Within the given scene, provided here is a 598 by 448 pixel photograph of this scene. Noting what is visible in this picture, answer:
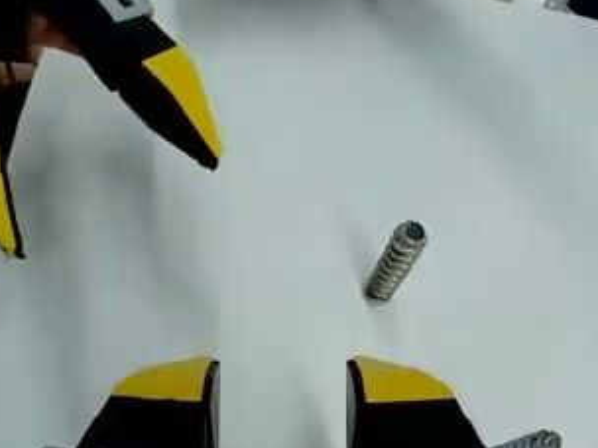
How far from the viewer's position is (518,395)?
0.624 ft

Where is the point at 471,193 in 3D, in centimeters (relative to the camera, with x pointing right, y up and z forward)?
(12.3, 1.9, 27.9)

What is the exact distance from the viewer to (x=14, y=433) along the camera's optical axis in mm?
144

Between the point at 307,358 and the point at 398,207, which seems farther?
the point at 398,207

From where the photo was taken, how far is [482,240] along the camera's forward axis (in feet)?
0.832

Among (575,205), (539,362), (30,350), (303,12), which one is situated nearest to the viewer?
(30,350)

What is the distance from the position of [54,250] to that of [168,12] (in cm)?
30.6

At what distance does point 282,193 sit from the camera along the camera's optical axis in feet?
0.841

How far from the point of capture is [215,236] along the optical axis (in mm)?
230

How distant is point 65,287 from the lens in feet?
0.643

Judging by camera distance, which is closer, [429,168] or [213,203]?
[213,203]

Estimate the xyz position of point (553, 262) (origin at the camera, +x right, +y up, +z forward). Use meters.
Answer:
(0.177, -0.031, 0.249)

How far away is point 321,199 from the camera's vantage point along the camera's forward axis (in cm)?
25.8

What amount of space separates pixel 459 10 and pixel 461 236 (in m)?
0.413

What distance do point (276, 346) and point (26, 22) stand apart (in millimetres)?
202

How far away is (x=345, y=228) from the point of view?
246 mm

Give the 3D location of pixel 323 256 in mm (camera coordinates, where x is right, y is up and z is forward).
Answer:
(14, -18, 233)

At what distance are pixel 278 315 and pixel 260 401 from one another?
4.6cm

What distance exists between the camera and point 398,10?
461 millimetres

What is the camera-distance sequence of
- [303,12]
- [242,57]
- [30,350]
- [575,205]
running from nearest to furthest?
[30,350] < [575,205] < [242,57] < [303,12]

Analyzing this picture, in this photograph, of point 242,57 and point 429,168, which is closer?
point 429,168

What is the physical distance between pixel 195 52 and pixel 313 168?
0.569ft

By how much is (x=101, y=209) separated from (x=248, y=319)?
11.2 cm
